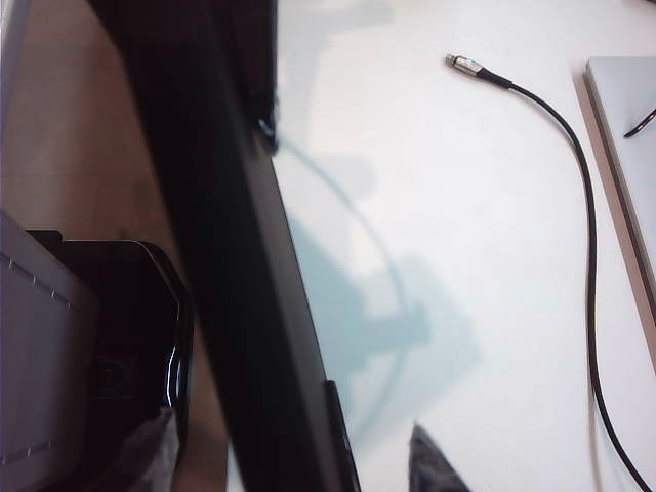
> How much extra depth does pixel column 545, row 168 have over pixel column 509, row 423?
2.2 in
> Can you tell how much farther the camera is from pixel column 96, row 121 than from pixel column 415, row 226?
30.5 in
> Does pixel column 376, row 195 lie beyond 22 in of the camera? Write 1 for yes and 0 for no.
0
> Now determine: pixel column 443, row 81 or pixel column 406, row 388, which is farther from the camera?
pixel column 443, row 81
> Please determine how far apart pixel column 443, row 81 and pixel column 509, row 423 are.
9.2 in
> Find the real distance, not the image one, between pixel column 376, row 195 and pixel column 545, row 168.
4.8 in
